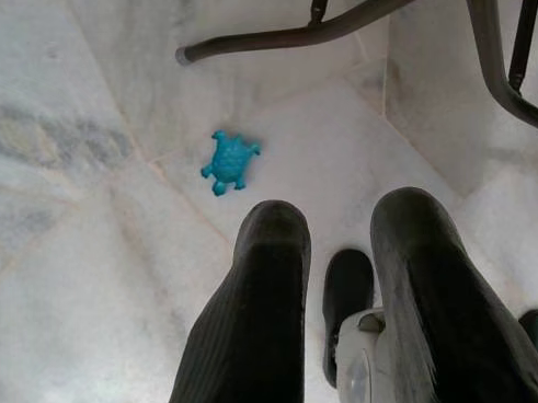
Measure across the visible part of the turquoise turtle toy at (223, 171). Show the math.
Actual size ≈ 8.8 cm
Edges: (214, 193), (239, 136)
Size in the image = √((239 - 214)² + (193 - 136)²) = 62 px
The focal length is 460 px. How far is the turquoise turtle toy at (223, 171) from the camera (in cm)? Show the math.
Distance = focal length × actual size / size in the image = 460 × 8.8 / 62 = 65.3 cm
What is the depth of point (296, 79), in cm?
65.5
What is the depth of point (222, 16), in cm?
66.3
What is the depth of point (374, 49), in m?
0.66
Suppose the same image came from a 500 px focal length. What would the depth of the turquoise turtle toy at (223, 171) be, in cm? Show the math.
Distance = focal length × actual size / size in the image = 500 × 8.8 / 62 = 71.0 cm
